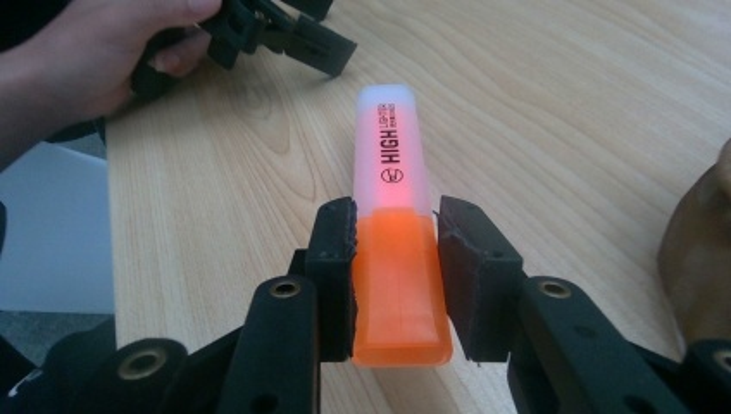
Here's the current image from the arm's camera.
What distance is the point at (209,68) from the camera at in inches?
approximately 10.9 inches
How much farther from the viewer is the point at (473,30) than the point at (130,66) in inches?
approximately 1.6 inches
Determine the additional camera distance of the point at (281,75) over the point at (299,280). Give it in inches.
approximately 7.2 inches
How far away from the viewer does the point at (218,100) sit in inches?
approximately 9.8 inches
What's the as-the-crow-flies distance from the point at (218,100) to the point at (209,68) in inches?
approximately 1.8 inches
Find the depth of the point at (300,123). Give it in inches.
approximately 8.7 inches
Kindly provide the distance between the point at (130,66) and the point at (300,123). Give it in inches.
approximately 3.9 inches
